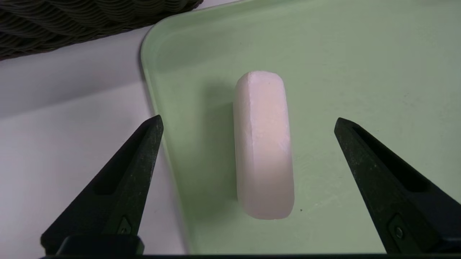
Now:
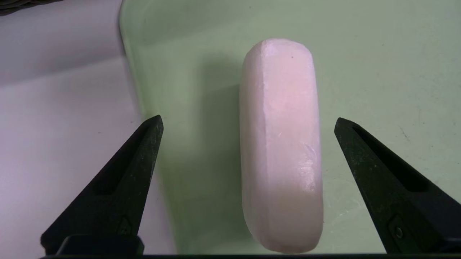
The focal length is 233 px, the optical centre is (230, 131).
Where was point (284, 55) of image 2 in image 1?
[263, 82]
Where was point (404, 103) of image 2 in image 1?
[362, 115]
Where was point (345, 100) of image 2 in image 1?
[317, 114]
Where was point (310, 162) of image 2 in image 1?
[283, 154]
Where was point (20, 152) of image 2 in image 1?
[59, 157]
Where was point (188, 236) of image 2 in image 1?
[194, 224]
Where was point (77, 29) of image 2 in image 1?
[106, 60]
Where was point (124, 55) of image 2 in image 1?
[144, 80]
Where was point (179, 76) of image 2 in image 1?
[186, 96]
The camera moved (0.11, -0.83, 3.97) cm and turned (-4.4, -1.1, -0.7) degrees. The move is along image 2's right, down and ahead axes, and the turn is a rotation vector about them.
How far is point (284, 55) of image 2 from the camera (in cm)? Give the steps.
Match in image 1: (263, 82)
Lens distortion: small
Corrected for the turn = (263, 82) rotated by (4.4, 1.1, 0.7) degrees = (269, 63)
Disparity in x = 269 - 284 = -15 px
Pixels from centre = 269 - 230 = 39 px
Depth = (focal length × move right - pixels from centre × move ahead) / disparity = (233 × 0.11 - 39 × 3.97) / (-15) = (25.63 - 154.83) / (-15) = -129.2 / (-15) = 8.6 cm
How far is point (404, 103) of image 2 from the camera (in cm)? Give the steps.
Match in image 1: (362, 115)
Lens distortion: small
Corrected for the turn = (362, 115) rotated by (4.4, 1.1, 0.7) degrees = (369, 98)
Disparity in x = 369 - 404 = -35 px
Pixels from centre = 369 - 230 = 139 px
Depth = (focal length × move right - pixels from centre × move ahead) / disparity = (233 × 0.11 - 139 × 3.97) / (-35) = (25.63 - 551.83) / (-35) = -526.2 / (-35) = 15.0 cm
